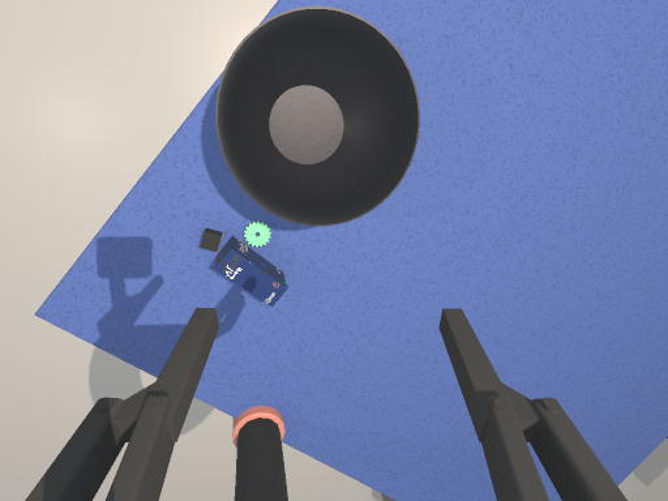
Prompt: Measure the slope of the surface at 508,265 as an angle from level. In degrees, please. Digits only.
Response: 0

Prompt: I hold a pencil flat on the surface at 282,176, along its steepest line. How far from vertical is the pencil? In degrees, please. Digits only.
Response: 46

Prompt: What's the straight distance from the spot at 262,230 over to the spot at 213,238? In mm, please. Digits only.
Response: 72

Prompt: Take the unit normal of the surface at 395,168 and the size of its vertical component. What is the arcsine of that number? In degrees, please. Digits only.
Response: 7

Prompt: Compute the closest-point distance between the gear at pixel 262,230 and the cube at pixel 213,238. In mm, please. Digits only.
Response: 31

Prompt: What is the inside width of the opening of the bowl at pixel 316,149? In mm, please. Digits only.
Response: 231

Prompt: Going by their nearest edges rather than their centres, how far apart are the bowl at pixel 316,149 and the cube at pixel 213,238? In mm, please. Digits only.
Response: 99

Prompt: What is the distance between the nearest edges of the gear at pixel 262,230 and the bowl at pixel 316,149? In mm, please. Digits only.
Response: 67

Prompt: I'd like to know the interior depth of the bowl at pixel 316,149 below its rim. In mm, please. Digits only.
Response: 116

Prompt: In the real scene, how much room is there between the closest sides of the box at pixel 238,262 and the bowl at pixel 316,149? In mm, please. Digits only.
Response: 81

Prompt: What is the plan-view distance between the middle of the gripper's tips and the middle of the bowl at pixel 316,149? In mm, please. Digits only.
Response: 101

